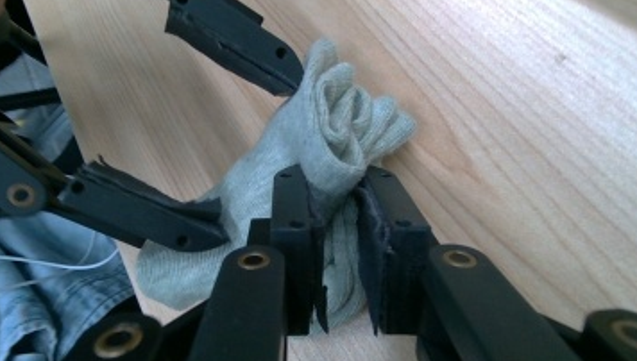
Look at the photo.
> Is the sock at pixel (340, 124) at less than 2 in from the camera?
No
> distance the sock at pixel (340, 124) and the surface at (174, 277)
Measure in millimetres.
Approx. 59 mm
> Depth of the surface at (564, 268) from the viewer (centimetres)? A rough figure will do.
Approx. 10 cm
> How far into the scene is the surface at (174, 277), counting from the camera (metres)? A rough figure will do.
Approx. 0.10 m
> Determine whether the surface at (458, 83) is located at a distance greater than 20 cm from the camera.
No
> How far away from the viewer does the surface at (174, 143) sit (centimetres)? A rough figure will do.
Approx. 16 cm
